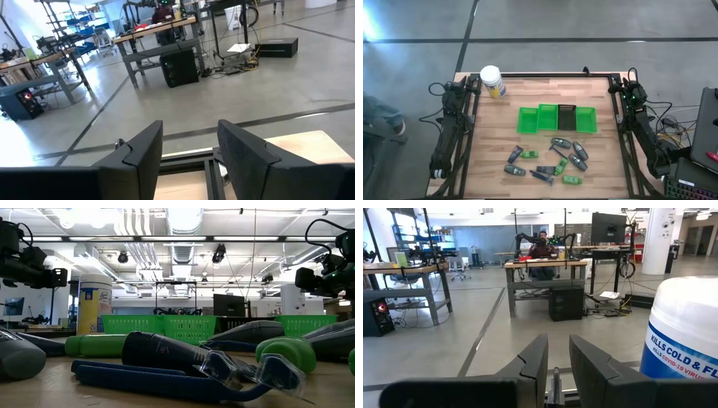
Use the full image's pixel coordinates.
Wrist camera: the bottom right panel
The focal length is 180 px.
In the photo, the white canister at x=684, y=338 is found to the right of the gripper.
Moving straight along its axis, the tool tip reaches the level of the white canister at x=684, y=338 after 0.012 metres.
